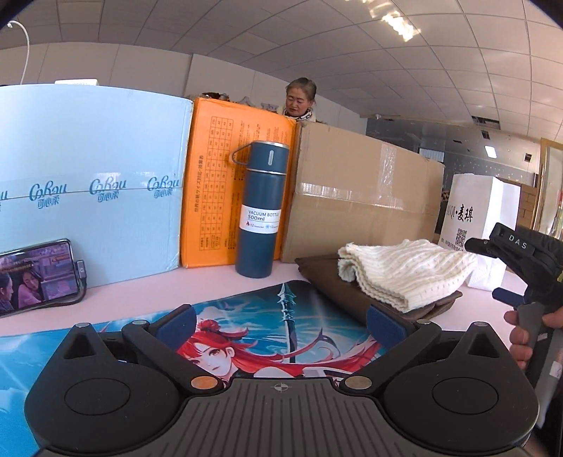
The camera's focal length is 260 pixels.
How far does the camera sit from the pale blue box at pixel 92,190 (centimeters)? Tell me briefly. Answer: It's 27.1 cm away.
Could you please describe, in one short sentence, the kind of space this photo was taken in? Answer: It is an indoor room with a tiled ceiling and a pale table in the foreground.
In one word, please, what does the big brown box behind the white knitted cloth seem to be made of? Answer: Cardboard
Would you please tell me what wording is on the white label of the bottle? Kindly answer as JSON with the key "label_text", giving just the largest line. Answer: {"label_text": "VACUUM BOTTLE"}
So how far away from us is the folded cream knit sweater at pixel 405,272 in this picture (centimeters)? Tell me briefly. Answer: About 38.8 cm.
